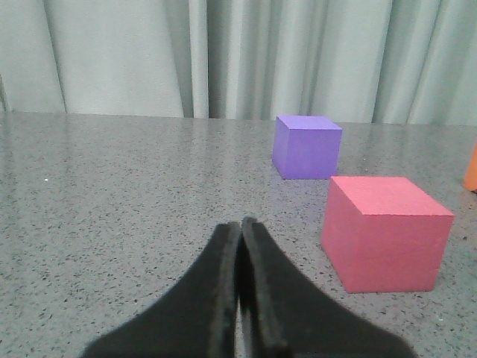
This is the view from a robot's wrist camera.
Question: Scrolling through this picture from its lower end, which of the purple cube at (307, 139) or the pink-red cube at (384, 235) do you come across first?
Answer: the pink-red cube

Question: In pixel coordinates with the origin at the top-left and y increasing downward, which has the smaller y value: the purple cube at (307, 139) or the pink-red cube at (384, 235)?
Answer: the purple cube

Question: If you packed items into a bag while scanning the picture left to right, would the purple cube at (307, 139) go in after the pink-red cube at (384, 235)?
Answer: no

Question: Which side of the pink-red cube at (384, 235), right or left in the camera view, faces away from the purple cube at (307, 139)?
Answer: right

